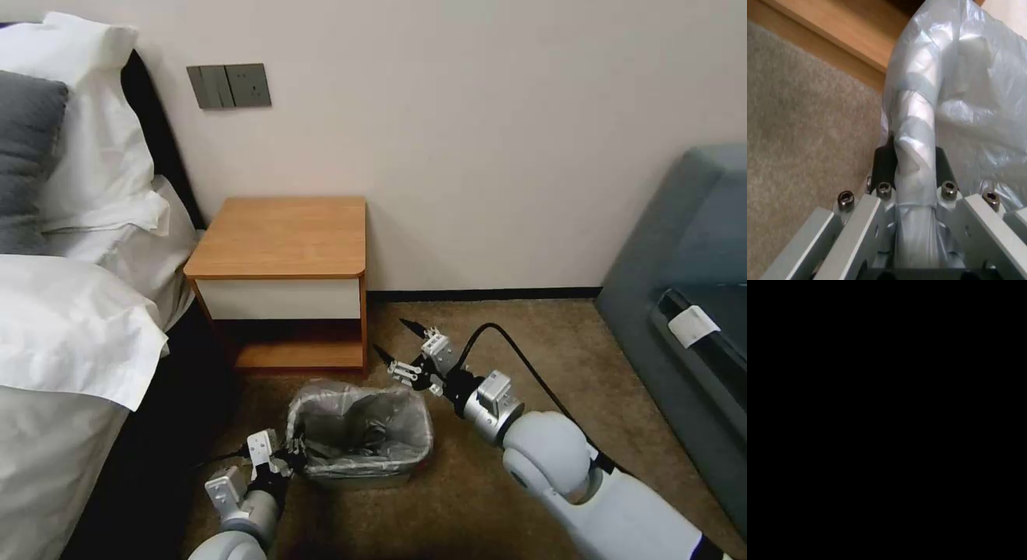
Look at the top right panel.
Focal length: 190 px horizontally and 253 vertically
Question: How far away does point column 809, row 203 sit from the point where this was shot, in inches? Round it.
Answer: Approx. 12 in.

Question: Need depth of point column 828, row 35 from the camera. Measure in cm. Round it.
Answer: Approx. 36 cm.

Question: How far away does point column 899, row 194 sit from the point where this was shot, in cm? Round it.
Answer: Approx. 10 cm.

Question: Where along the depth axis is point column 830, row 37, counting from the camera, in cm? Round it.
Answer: Approx. 37 cm.

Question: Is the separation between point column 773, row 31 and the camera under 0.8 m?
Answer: Yep.

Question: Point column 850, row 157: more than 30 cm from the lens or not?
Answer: Yep.

